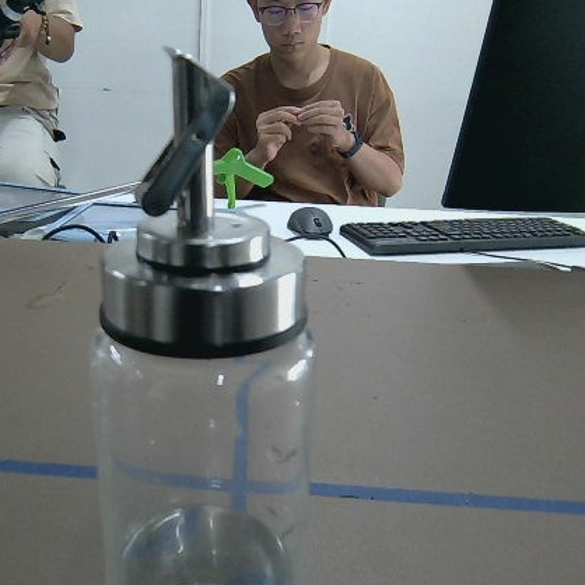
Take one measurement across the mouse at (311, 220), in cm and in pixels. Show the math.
Real span: about 7.5 cm
Edges: (289, 220), (330, 220)
Apparent span = 330 - 289 = 41 px
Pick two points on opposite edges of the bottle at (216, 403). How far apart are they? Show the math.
Real span: about 5.3 cm
Edges: (95, 403), (309, 403)
Apparent span = 309 - 95 = 214 px
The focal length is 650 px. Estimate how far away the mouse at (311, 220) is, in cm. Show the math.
Distance from the camera = focal length * real span / apparent span = 650 * 7.5 / 41 = 118.9 cm
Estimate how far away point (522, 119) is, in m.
0.74
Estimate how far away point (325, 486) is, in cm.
34.3
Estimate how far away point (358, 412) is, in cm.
41.3
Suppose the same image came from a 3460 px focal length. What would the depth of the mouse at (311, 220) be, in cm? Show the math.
Distance from the camera = focal length * real span / apparent span = 3460 * 7.5 / 41 = 632.9 cm
